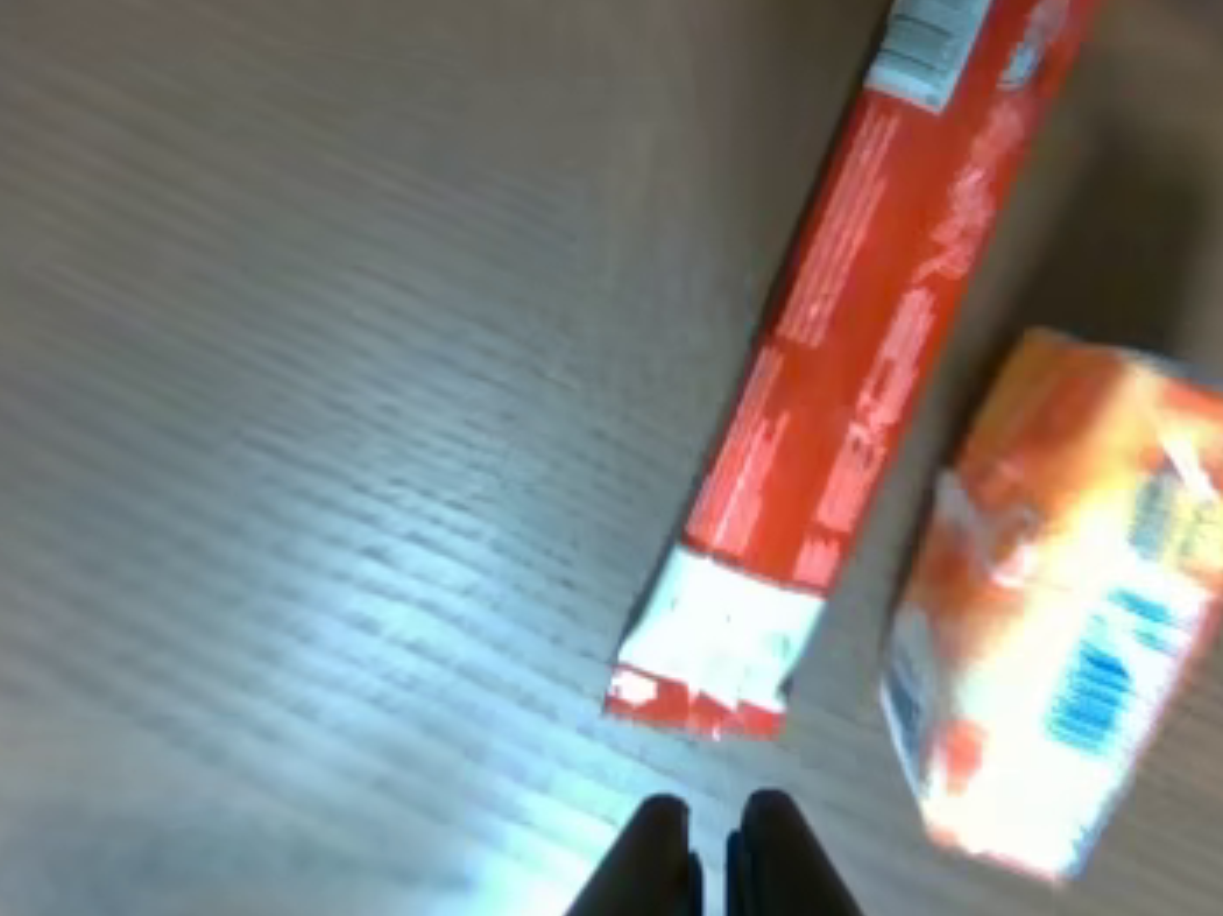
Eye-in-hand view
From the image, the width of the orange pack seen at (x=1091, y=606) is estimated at 47 mm.
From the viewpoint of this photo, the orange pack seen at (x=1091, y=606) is 156 mm away.
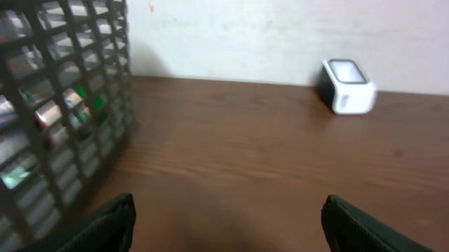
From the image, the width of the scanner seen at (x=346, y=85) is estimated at 127 mm.
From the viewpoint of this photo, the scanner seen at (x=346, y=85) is 465 mm away.
